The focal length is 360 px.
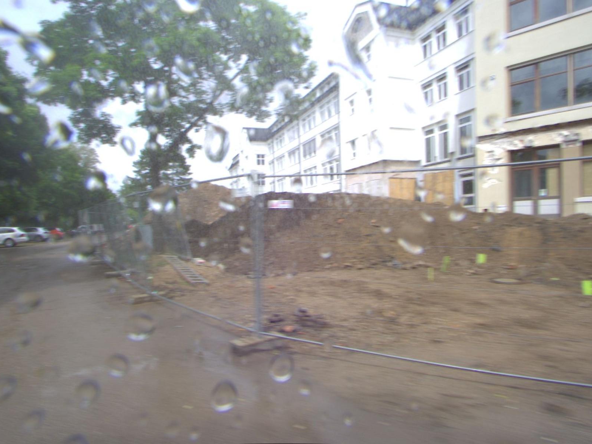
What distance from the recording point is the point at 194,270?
9816 mm

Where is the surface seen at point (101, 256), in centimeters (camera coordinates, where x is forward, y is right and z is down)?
(1303, -715, 121)

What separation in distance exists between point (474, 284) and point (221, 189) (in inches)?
853

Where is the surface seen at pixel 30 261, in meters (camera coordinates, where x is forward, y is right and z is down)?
(13.62, -10.27, 1.46)

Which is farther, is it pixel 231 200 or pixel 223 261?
pixel 231 200

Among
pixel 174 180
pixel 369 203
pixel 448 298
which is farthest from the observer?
pixel 174 180

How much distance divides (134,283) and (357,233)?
253 inches

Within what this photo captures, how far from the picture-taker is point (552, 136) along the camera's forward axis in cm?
1838

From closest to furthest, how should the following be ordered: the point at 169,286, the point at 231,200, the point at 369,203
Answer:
the point at 169,286 < the point at 369,203 < the point at 231,200

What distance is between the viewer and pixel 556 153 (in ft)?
61.0

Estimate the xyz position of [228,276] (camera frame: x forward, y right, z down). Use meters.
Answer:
(9.57, -1.79, 1.39)

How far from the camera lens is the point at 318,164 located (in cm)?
5191

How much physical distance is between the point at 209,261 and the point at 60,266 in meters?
4.95

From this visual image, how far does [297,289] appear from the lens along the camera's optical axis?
7181 mm

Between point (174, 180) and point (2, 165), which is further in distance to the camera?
point (174, 180)

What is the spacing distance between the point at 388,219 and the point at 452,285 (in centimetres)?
443

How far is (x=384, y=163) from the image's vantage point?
31990 mm

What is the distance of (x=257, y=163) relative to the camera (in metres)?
73.8

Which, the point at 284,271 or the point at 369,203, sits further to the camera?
the point at 369,203

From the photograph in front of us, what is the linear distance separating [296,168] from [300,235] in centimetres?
4929

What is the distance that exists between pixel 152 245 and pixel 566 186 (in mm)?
19132

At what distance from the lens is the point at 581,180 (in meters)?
17.8

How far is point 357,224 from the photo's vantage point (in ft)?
37.8
